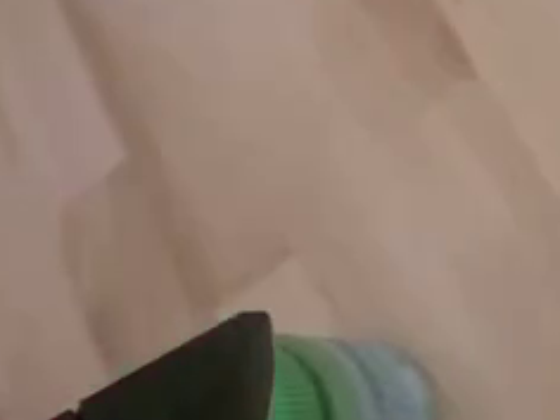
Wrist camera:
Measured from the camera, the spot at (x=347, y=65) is 0.294 metres away.
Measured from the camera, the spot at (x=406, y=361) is 0.254 metres away.
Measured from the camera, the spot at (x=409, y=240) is 0.267 metres away.
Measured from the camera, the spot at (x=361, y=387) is 0.205 metres away.
